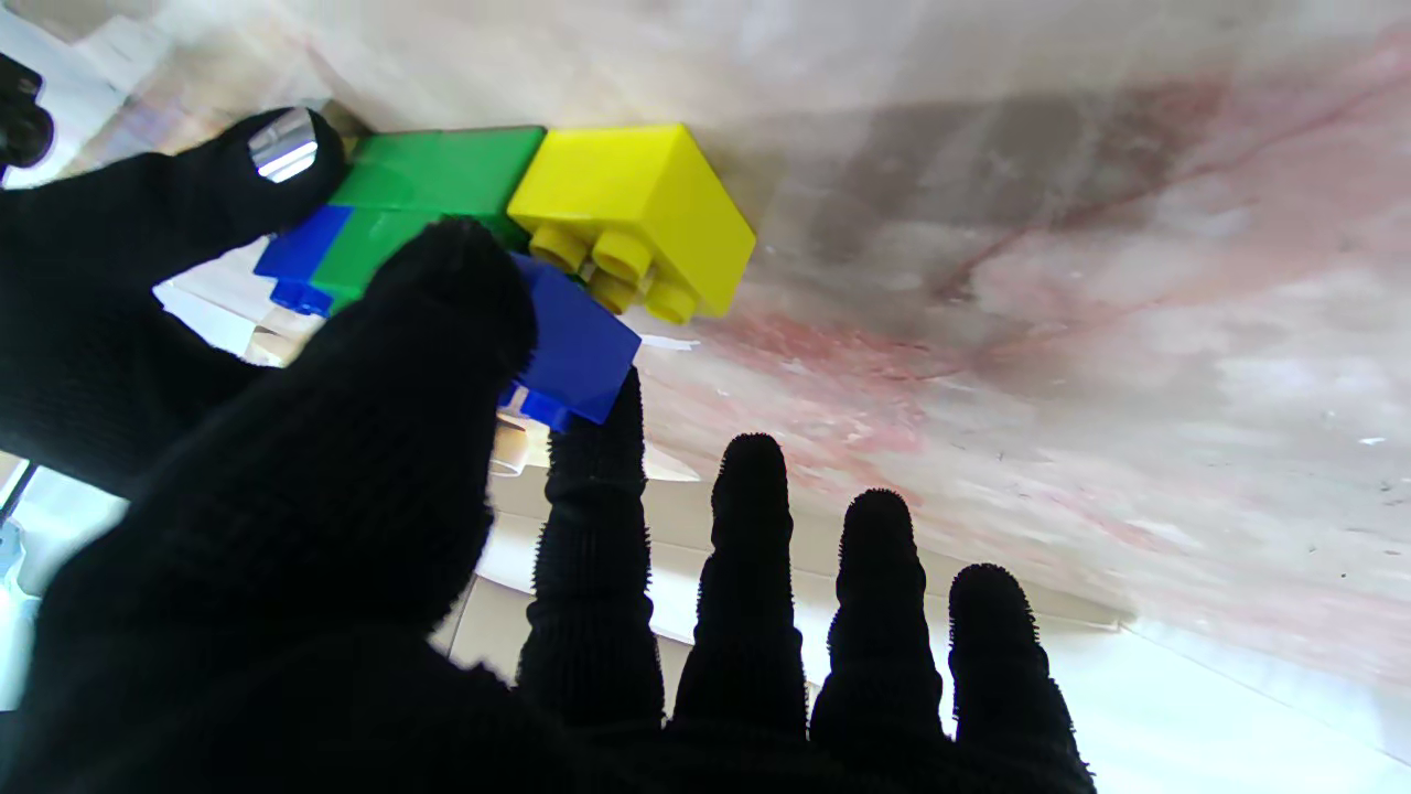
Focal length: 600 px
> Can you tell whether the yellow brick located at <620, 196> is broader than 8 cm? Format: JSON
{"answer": false}
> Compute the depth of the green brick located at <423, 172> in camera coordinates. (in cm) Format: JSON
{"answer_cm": 12.8}
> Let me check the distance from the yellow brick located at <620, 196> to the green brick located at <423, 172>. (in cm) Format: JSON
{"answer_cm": 5.6}
